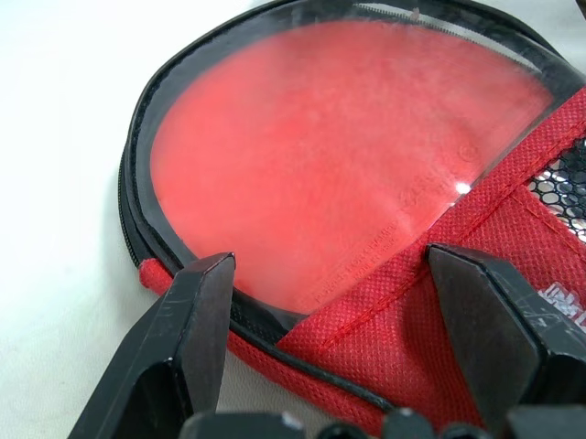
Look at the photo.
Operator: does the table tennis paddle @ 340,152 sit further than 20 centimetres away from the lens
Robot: No.
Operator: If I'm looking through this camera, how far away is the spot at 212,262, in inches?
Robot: 3.5 inches.
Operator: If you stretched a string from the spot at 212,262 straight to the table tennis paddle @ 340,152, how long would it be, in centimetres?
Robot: 7.2 centimetres.
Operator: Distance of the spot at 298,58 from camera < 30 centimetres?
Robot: Yes.
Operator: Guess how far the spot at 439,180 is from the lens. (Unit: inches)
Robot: 4.8 inches.
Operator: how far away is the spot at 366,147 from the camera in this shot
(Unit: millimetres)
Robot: 136 millimetres.
